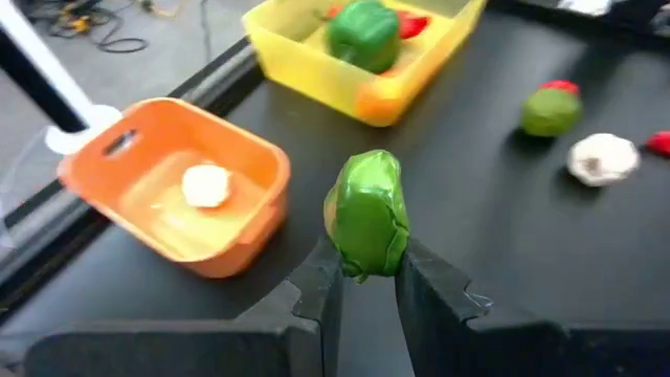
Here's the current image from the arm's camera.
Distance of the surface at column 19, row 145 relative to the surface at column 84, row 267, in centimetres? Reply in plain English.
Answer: That's roughly 168.8 cm.
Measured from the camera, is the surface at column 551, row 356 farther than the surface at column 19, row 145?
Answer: no
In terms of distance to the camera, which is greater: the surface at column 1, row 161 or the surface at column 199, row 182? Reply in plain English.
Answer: The surface at column 1, row 161, by depth.
